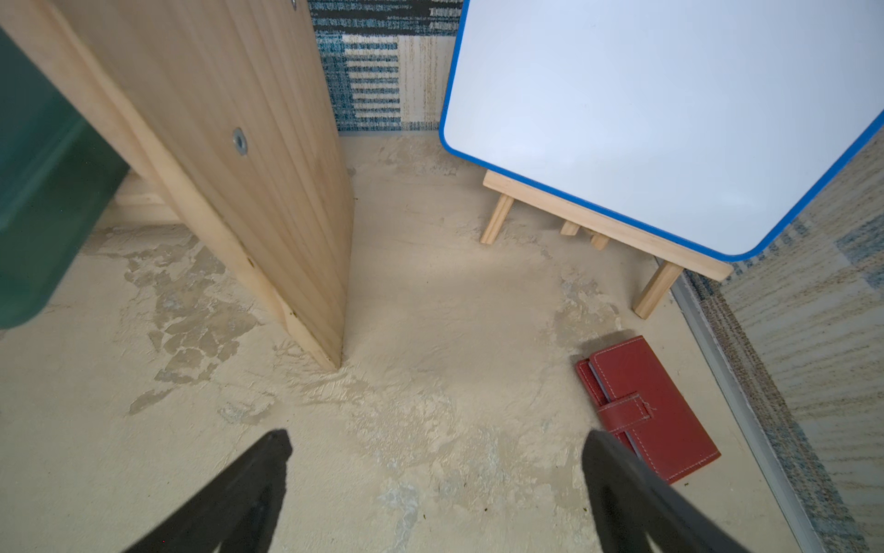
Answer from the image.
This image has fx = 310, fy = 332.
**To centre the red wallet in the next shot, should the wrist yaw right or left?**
right

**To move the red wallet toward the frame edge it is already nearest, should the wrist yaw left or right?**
left

